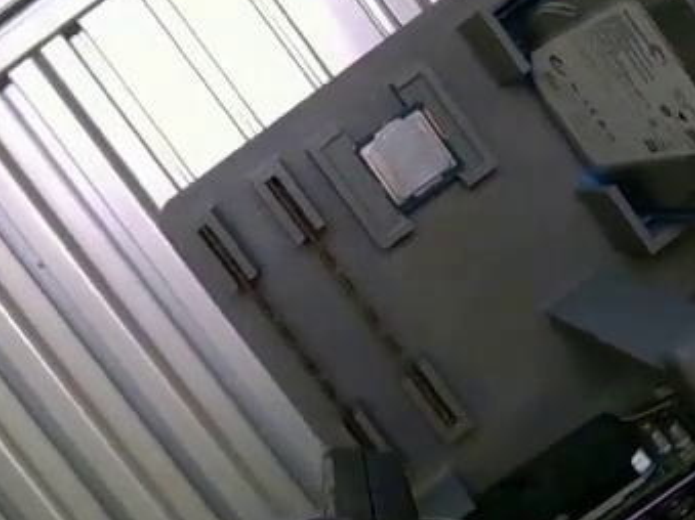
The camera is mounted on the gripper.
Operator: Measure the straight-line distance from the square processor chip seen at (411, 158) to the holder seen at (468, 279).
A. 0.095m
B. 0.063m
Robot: B. 0.063m
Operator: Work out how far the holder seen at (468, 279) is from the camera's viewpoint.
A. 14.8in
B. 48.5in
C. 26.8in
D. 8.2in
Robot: A. 14.8in
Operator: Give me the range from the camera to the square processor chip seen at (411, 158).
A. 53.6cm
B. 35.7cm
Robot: B. 35.7cm
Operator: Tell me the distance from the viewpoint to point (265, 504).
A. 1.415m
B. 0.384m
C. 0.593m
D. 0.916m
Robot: B. 0.384m
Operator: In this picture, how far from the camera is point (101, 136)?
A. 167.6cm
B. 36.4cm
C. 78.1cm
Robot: B. 36.4cm
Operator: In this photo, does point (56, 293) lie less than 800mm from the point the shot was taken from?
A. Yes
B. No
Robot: A. Yes
